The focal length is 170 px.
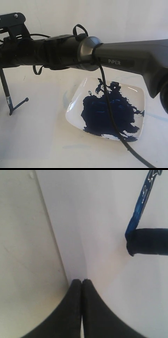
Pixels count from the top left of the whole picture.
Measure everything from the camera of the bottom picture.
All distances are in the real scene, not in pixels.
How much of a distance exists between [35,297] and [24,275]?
0.02 metres

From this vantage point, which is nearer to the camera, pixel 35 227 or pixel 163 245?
pixel 35 227

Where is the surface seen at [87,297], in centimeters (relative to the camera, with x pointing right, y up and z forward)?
(0.2, -2.3, 9.2)

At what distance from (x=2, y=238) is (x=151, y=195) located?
0.12 meters

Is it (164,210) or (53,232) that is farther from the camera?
(164,210)

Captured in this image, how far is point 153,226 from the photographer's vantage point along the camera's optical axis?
151 millimetres

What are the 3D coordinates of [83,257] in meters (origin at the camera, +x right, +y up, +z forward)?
(-0.001, -0.003, 0.123)

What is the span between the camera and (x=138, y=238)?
0.14 m

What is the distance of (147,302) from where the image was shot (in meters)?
0.17

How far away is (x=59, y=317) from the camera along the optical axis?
73 mm

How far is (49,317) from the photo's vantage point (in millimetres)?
74

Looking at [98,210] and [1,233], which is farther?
[98,210]

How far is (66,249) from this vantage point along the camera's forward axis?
0.12 meters

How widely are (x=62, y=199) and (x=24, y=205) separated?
2.4 centimetres

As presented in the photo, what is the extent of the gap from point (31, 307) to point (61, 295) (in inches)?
0.81

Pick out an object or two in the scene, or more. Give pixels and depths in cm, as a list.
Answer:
- paper (108,222): 12.8 cm

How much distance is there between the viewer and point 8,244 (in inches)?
3.87

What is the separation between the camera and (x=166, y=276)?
17.2 cm
